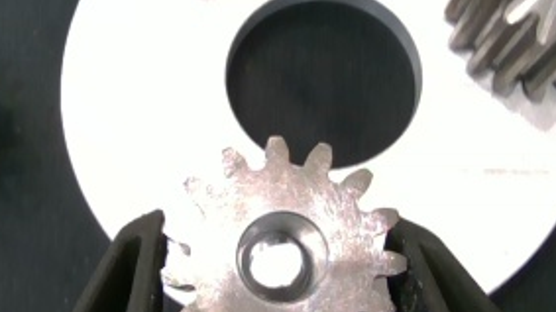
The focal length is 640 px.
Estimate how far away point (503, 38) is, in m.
0.147
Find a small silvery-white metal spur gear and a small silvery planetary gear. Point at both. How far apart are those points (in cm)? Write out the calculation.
Small silvery-white metal spur gear: pixel (551, 6), depth ≈ 13.7 cm
Small silvery planetary gear: pixel (285, 265), depth ≈ 11.7 cm
Gap across the image ≈ 8.2 cm
Depth gap = 13.7 − 11.7 = 2.0 cm
Distance = √(gap across the image² + depth gap²) = √(8.2² + 2.0²) = 8.4 cm
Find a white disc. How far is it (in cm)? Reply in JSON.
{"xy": [478, 175], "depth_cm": 16.1}
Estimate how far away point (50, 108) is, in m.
0.177
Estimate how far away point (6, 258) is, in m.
0.172
